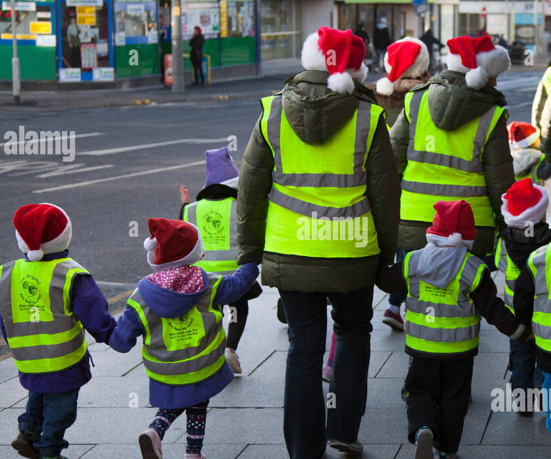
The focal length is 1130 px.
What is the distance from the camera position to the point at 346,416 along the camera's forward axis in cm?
520

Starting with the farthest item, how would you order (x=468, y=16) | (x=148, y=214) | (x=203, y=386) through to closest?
(x=468, y=16)
(x=148, y=214)
(x=203, y=386)

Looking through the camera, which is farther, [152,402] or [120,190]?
[120,190]

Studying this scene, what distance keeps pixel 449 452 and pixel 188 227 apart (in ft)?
5.15

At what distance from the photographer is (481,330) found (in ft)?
25.2

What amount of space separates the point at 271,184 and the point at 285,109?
38 cm

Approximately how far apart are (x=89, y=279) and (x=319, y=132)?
126 cm

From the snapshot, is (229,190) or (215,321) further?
(229,190)

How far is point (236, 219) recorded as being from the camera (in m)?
5.74

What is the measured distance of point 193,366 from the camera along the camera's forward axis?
200 inches

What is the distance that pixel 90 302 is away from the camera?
509 centimetres

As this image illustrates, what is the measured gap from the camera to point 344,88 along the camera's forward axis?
4.77 m

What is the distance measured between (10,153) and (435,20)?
5174cm

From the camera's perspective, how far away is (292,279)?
194 inches

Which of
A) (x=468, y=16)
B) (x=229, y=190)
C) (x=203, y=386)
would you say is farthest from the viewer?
(x=468, y=16)

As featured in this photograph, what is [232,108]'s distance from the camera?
27661mm

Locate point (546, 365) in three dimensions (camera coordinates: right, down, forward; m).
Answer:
(1.20, 0.60, 4.97)

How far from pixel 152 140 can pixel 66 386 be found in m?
14.9

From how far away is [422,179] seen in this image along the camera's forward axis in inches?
236

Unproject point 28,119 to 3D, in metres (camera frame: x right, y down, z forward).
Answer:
(-5.22, -2.33, 24.22)

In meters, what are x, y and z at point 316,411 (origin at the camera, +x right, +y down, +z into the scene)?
(0.18, 0.82, 5.09)

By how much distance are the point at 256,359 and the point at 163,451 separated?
1.64 metres

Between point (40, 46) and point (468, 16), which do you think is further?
point (468, 16)
